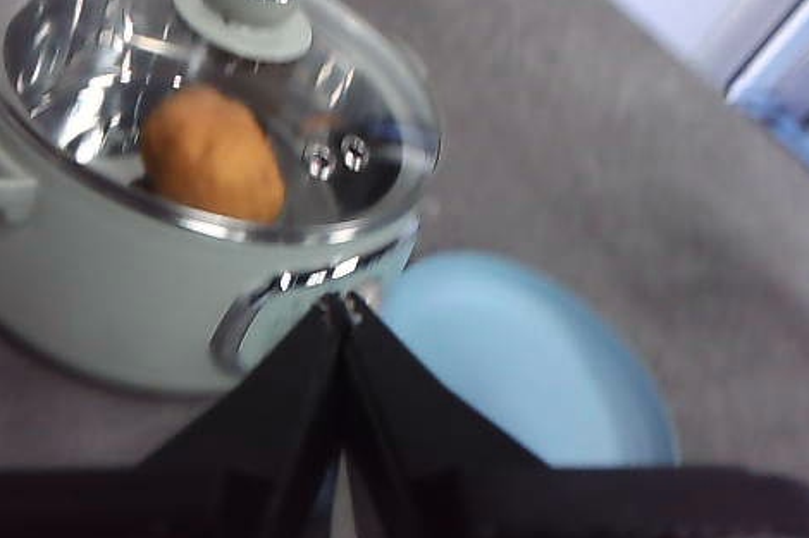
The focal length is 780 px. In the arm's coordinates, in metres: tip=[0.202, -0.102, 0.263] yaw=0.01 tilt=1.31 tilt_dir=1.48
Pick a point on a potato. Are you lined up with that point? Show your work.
Potato: pixel (214, 155)
Where the gripper would land, going straight down: below the picture
Gap right in the picture ≈ -0.011 m
Gap up in the picture ≈ 0.226 m
Picture right, in the arm's axes = (cos(yaw), sin(yaw)) = (cos(0.01), sin(0.01)) = (1.000, 0.010)
Picture up, in the arm's axes = (-sin(yaw), cos(yaw)) = (-0.010, 1.000)
Move = gap right × picture right + gap up × picture up = -0.011 × (1.000, 0.010) + 0.226 × (-0.010, 1.000) = (-0.013, 0.226) m
New position = tip + move = (0.202, -0.102) + (-0.013, 0.226) = (0.189, 0.124) m
Distance to move = √((-0.013)² + 0.226²) = 0.226 m
Lined up (within 0.02 m)? 0.226 ≥ 0.02, so no
